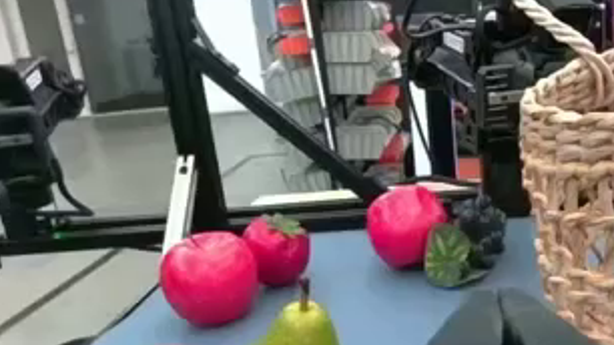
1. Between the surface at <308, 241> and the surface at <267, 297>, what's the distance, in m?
Around 0.063 m, point to point.
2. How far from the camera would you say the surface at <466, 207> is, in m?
It's about 0.579 m away.
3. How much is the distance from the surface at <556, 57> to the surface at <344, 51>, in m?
Around 2.242 m, point to point.
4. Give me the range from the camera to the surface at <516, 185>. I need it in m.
It's about 0.709 m away.
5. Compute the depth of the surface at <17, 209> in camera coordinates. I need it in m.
Maybe 0.870 m.
